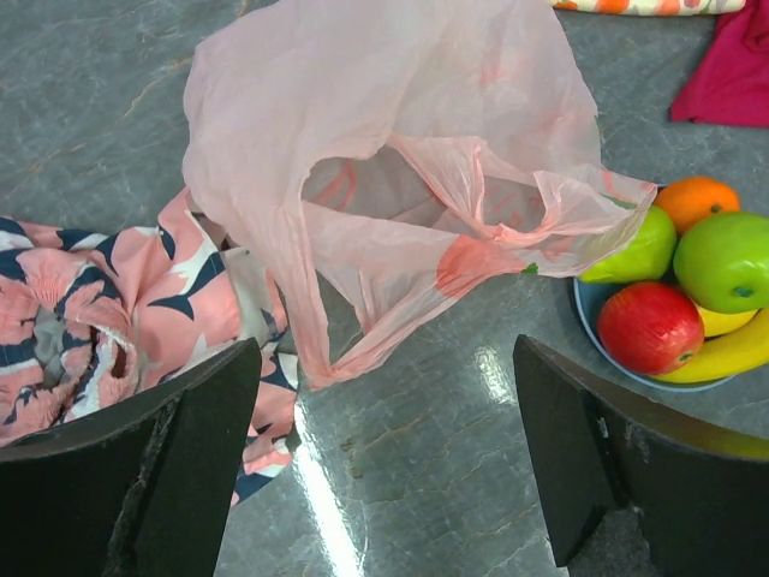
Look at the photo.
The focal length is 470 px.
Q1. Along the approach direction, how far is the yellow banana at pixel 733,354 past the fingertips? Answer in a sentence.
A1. The along-axis distance from the fingertips to the yellow banana at pixel 733,354 works out to 0.139 m.

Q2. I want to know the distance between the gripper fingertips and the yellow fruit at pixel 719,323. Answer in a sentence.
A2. Right now, the yellow fruit at pixel 719,323 is 0.399 m from the gripper tips.

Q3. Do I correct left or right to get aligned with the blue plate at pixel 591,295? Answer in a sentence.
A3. From the hand's current position, the blue plate at pixel 591,295 is to the right.

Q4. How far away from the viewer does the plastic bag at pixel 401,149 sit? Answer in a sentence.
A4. The z-distance from the camera to the plastic bag at pixel 401,149 is 0.399 m.

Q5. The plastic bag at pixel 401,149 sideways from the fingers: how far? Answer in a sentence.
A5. The horizontal offset in the image from the tool tip to the plastic bag at pixel 401,149 is 0.011 m to the right.

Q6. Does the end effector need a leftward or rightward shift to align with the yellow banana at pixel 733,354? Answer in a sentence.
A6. With the gripper as reference, the yellow banana at pixel 733,354 sits to the right.

